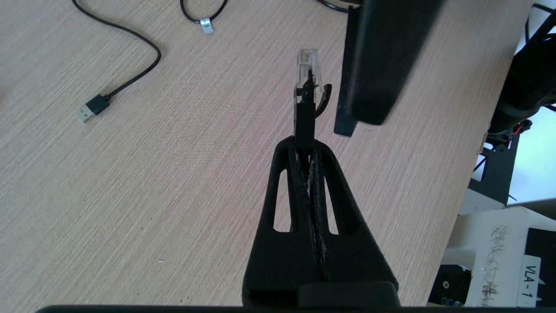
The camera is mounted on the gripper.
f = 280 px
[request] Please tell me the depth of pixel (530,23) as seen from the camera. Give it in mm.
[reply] 420
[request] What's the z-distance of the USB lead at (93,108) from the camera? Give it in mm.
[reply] 262
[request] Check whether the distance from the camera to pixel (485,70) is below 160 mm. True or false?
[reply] false
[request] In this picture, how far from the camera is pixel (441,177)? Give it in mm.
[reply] 308
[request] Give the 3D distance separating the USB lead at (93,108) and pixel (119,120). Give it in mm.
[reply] 24
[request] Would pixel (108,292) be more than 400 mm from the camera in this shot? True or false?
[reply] false
